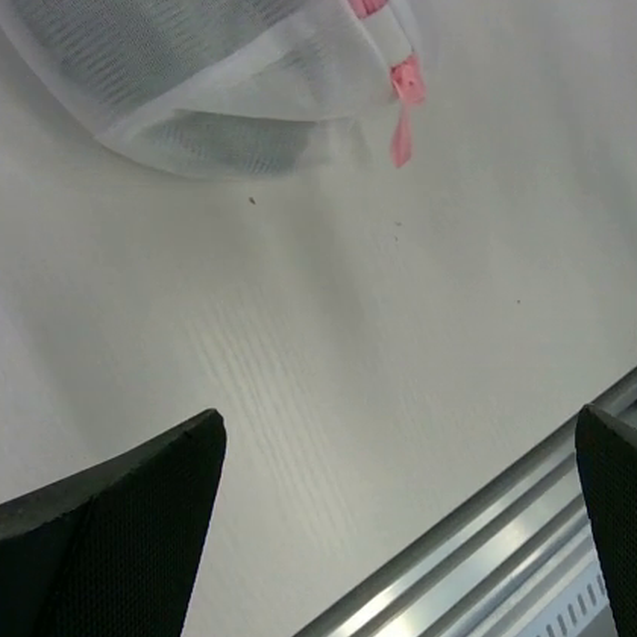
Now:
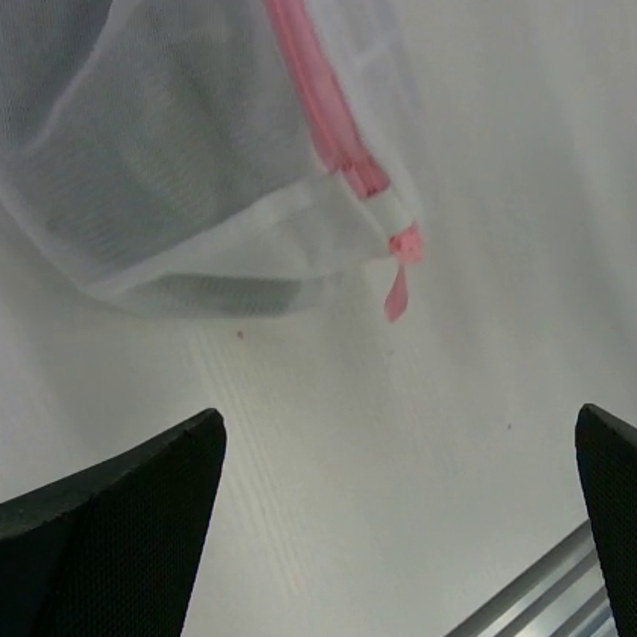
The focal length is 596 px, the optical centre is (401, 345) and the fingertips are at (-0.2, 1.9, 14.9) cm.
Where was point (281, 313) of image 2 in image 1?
[290, 170]
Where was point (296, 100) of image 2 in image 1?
out of view
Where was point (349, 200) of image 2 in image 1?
[349, 20]
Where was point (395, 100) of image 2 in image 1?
out of view
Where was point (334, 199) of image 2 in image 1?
[335, 20]
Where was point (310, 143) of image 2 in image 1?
out of view
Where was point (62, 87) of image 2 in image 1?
out of view
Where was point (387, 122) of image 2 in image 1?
out of view
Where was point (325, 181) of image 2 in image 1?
[326, 0]
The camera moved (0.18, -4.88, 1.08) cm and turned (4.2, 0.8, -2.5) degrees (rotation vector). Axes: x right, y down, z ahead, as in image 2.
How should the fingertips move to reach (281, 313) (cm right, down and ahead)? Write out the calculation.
In image 1: (290, 170)
Lens distortion: small
Corrected for the turn = (290, 170) rotated by (-4.2, -0.8, 2.5) degrees = (290, 211)
Shift in y = 211 - 313 = -102 px
Pixels from centre = 211 - 345 = -134 px
Depth = (focal length * move down - pixels from centre * move ahead) / shift = (596 * (-4.88) - (-134) * 1.08) / (-102) = (-2908.48 - (-144.72)) / (-102) = -2763.76 / (-102) = 27.1 cm
Right of the camera = (x - centre x) * depth / focal length = (281 - 401) * 27.1 / 596 = -5.5 cm
Down from the camera = (y - centre y) * depth / focal length = (313 - 345) * 27.1 / 596 = -1.5 cm
Offset = (right, down, depth) - fingertips = (-5.5, -1.5, 27.1) - (-0.2, 1.9, 14.9) = (-5.3, -3.4, 12.2) cm
Between the fingers? no
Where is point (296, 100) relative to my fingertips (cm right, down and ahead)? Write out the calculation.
In image 1: out of view, so can't triangulate
Estimated depth: about 18.1 cm
Right of the camera = (x - centre x) * depth / focal length = (296 - 401) * 18.1 / 596 = -3.2 cm
Down from the camera = (y - centre y) * depth / focal length = (100 - 345) * 18.1 / 596 = -7.4 cm
Offset = (right, down, depth) - fingertips = (-3.2, -7.4, 18.1) - (-0.2, 1.9, 14.9) = (-3.0, -9.3, 3.2) cm
Between the fingers? no
